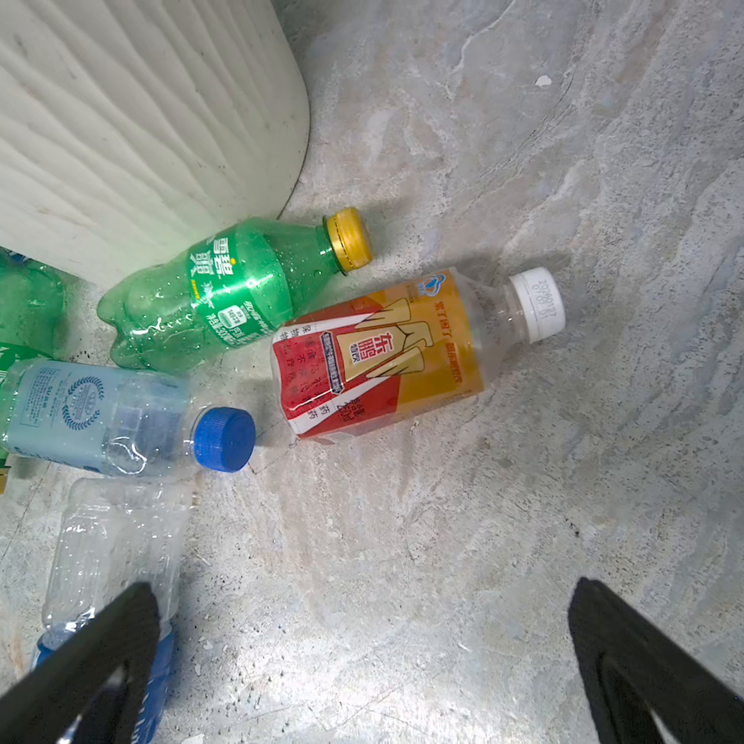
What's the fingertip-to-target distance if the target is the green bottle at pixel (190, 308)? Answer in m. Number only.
0.176
